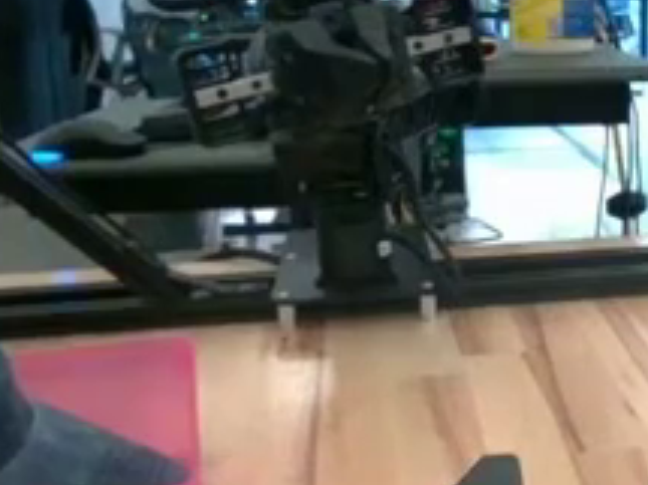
Query: Could you estimate how far point (366, 272) is from the camera in centimeters? A rough figure will do.
Result: 77 centimetres.
Query: depth from camera for point (290, 290)
Answer in centimeters. A rough figure will do.
Result: 77 centimetres.
Query: Please tell me the depth of point (354, 203) as seen from the camera. Answer in centimeters. A rough figure will do.
Result: 76 centimetres.
Query: So which is further, point (242, 456) or point (607, 55)?
Result: Point (607, 55).
Query: If I'm looking through this camera, how far away is point (327, 242) in centimeters? A rough figure will do.
Result: 77 centimetres.
Query: What is the depth value of point (405, 347) in centimeters? A rough figure will do.
Result: 68 centimetres.
